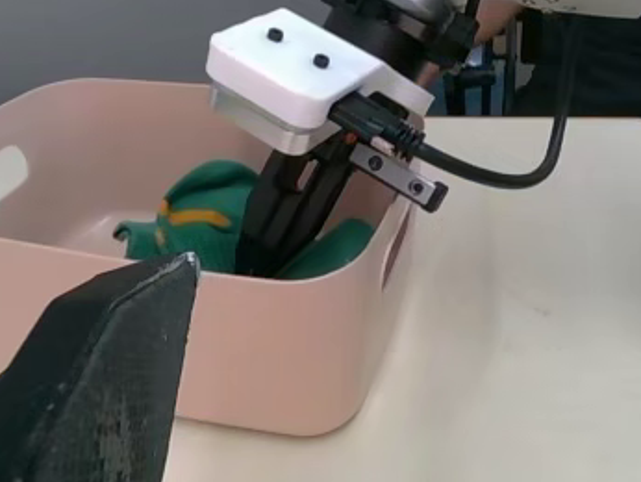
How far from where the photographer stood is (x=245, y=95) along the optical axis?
254 mm

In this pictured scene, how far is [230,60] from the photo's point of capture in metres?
0.250

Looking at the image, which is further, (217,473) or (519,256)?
(519,256)

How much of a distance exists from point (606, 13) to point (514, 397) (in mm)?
175

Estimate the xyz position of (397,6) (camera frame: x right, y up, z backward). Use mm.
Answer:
(31, 95, -293)

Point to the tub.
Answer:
[276,356]

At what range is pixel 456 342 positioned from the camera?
1.227 ft

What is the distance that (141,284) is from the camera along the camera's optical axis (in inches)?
3.26

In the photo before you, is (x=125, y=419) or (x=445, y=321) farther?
(x=445, y=321)

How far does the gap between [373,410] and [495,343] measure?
0.074 m

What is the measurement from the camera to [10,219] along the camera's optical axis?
43.7 cm

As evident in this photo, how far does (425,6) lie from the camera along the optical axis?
0.289m

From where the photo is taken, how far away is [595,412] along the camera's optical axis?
32.7 cm

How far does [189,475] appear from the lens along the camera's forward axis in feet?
1.062

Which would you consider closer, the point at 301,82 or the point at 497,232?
the point at 301,82

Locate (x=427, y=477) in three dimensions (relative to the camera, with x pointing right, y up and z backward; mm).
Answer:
(45, -97, -308)

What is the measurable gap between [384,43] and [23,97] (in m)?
0.242

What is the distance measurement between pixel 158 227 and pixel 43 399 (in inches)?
12.12
